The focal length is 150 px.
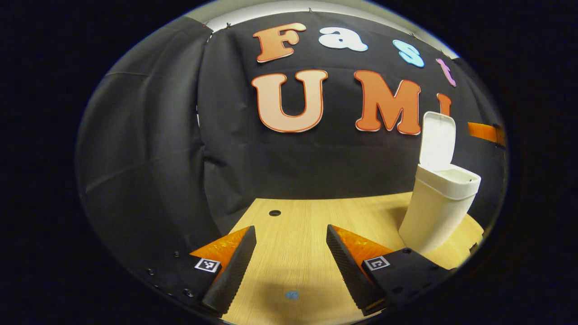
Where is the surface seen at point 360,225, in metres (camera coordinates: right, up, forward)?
(0.269, -0.254, 0.452)

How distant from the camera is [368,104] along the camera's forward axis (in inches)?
19.05

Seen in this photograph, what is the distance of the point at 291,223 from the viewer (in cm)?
51.7

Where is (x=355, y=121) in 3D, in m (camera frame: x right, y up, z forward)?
(0.275, 0.206, 0.525)

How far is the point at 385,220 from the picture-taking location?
1.452ft

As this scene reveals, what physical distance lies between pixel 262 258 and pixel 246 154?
501mm

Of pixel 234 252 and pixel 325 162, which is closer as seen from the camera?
pixel 234 252

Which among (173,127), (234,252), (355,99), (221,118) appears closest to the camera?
(234,252)

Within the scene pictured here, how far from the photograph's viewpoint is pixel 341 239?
0.110m

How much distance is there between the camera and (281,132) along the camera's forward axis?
0.596 metres

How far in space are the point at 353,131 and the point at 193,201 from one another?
2.455 ft

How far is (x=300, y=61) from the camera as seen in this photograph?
0.470 m

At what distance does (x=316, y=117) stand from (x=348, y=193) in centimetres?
42.9

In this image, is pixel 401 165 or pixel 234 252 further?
pixel 401 165

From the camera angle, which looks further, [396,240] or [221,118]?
[221,118]

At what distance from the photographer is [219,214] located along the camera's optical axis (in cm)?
60.7

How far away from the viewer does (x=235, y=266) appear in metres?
0.073

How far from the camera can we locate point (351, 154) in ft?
1.893

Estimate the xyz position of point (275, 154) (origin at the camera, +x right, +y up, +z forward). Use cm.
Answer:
(-6.0, 5.8, 63.7)

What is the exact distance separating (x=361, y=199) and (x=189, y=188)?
792 millimetres

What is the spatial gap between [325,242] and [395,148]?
529mm

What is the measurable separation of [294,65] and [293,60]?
3.3 centimetres

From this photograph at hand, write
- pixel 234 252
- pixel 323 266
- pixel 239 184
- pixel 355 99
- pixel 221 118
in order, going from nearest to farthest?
pixel 234 252 → pixel 323 266 → pixel 355 99 → pixel 221 118 → pixel 239 184
